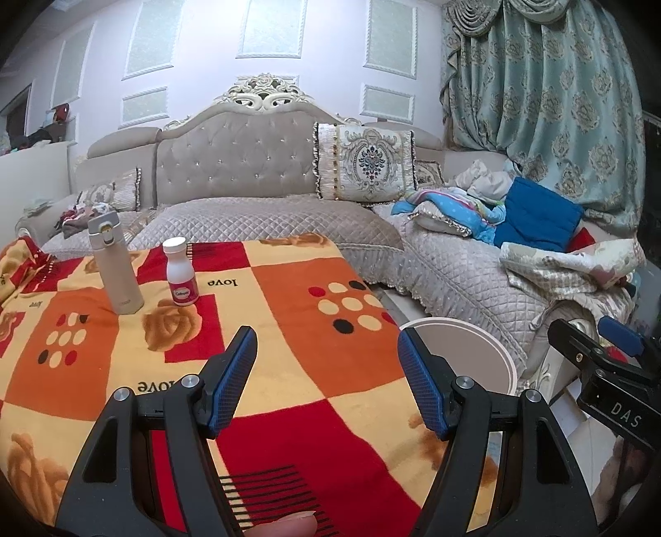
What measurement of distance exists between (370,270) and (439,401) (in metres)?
1.26

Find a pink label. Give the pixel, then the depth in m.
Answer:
[184, 293], 0.366 m

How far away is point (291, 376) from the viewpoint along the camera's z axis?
27.7cm

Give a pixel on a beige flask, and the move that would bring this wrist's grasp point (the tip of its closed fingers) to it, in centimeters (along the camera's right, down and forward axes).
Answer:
(115, 264), offset (-32.9, -4.2, 16.3)

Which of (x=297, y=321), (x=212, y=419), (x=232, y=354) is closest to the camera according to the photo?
(x=212, y=419)

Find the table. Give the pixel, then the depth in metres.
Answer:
(289,339), 0.333 metres

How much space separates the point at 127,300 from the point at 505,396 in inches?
18.49

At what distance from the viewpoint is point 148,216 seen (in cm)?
130.0

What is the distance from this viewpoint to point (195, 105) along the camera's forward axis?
1.39 metres

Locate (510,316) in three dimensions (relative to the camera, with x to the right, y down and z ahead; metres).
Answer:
(0.578, 0.148, 0.645)

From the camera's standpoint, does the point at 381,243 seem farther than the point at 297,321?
Yes

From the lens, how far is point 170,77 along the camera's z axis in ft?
3.99

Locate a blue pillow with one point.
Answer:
(537, 215)

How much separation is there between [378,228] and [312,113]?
96.7cm

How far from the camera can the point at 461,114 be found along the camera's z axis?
159.5 centimetres

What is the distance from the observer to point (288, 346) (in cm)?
32.2

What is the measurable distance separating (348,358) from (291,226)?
0.92 m

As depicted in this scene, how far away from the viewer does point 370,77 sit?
1.59 metres

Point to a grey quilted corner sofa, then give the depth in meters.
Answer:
(269, 223), 1.139 meters

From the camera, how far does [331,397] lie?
0.25 m

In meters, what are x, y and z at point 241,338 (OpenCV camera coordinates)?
(-0.037, 0.029, 0.103)

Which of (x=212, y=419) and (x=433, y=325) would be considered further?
(x=433, y=325)
